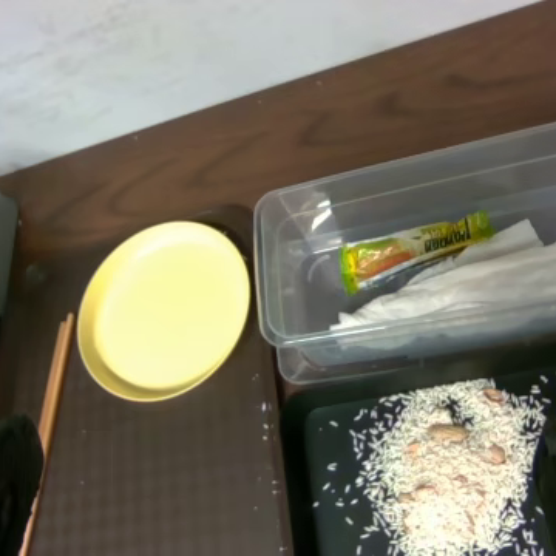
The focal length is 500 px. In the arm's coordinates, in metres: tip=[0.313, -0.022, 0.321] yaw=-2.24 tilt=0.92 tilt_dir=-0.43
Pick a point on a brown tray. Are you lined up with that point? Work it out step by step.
Brown tray: pixel (164, 487)
Spot straight below the gripper: (414, 506)
Error right in the image ~ -0.210 m
Error up in the image ~ 0.015 m
Image right, in the arm's axes = (cos(yaw), sin(yaw)) = (cos(-2.24), sin(-2.24)) = (-0.620, -0.784)
Image up, in the arm's axes = (-sin(yaw), cos(yaw)) = (0.784, -0.620)
Move = error right * image right + error up * image up = -0.210 * (-0.620, -0.784) + 0.015 * (0.784, -0.620) = (0.142, 0.155) m
Goal = tip + move = (0.313, -0.022) + (0.142, 0.155) = (0.455, 0.133) m
Distance to move = sqrt(0.142**2 + 0.155**2) = 0.210 m
Lined up (within 0.02 m)? 0.210 >= 0.02, so no
